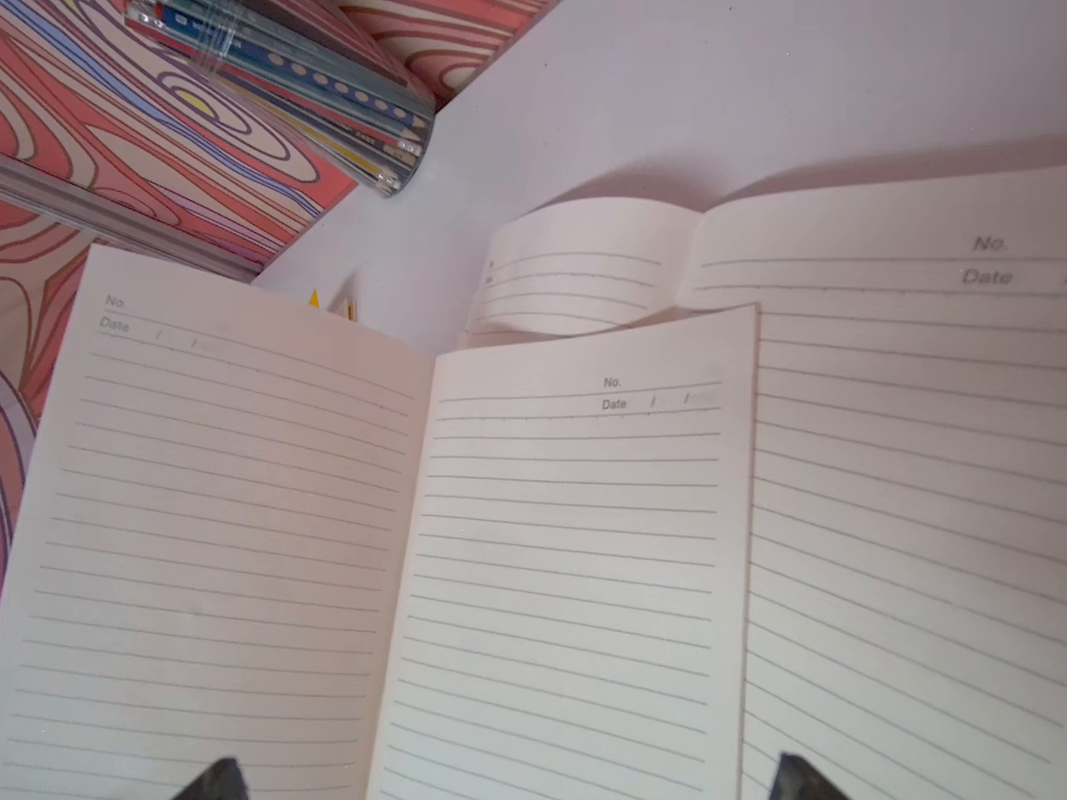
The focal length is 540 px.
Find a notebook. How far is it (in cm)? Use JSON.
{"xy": [368, 567], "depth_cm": 25.6}
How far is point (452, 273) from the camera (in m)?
0.359
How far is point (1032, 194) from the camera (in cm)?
14.2
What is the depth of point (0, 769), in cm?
19.8
